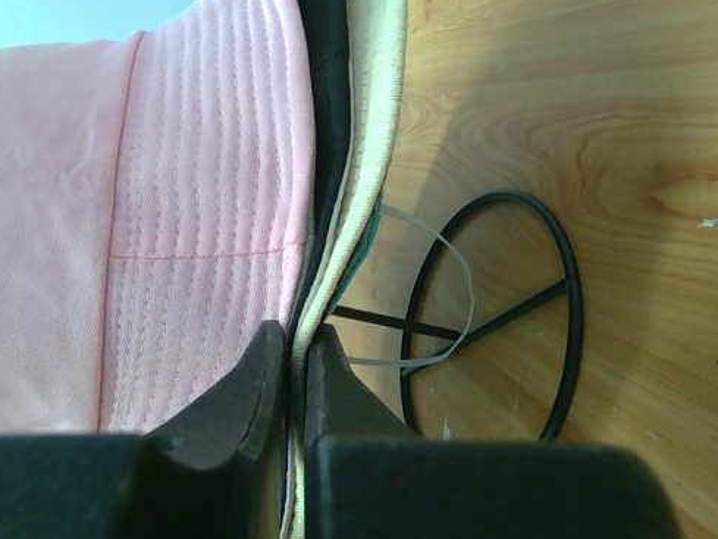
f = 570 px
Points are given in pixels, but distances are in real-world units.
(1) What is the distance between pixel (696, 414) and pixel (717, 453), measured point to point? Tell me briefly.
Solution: Looks like 0.4in.
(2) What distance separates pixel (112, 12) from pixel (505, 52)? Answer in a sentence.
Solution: The distance is about 21.7in.
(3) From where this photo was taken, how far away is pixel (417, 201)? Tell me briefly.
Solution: 14.6in from the camera.
